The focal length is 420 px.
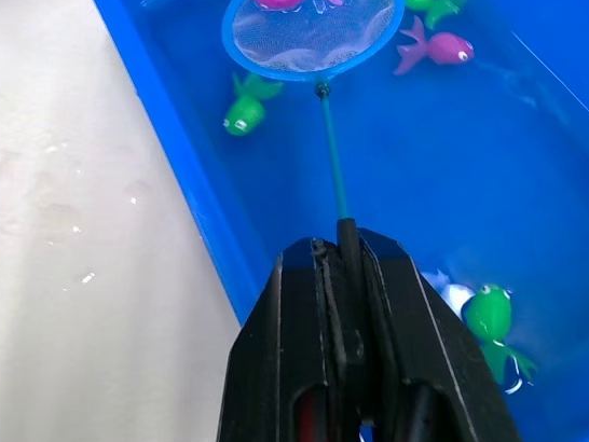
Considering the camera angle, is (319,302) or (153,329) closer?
(319,302)

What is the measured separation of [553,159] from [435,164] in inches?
2.15

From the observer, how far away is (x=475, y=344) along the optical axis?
0.06 meters

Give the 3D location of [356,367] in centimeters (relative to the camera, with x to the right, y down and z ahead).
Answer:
(0.9, 2.1, 6.1)

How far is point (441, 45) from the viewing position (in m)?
0.20

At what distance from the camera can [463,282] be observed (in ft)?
0.58

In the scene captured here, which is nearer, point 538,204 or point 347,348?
point 347,348

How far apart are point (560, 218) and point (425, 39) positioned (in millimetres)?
110

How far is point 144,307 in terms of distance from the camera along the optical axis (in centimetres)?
20.9

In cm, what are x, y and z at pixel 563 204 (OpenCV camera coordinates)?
(12.0, -0.7, 18.1)

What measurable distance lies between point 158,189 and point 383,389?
7.60 inches

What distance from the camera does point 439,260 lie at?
0.18 m

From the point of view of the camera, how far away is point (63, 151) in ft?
0.81

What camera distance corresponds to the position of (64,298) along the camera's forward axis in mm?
216

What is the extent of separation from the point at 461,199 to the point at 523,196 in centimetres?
2.8

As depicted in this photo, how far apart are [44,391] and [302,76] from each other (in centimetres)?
18.5

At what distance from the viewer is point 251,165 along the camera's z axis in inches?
8.13

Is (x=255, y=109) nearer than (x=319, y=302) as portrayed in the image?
No

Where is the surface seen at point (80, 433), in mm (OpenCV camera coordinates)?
(-96, 95, 193)

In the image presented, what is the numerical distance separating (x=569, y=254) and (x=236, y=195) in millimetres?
150

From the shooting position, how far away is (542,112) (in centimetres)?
19.5
